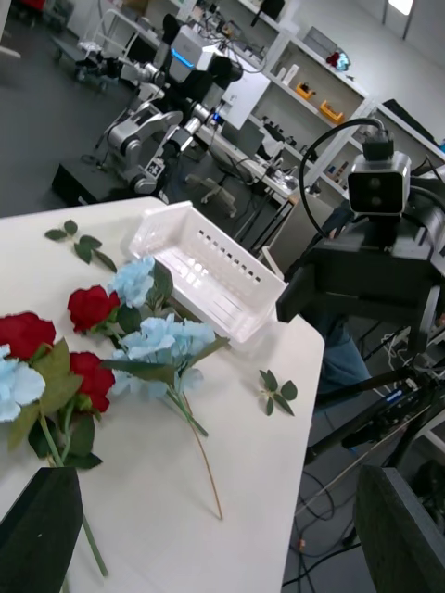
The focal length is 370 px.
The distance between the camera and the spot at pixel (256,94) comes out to 8.9 ft.
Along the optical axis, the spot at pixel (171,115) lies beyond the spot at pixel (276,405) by 4.4 ft.
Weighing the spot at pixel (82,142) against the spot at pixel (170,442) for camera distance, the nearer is the spot at pixel (170,442).
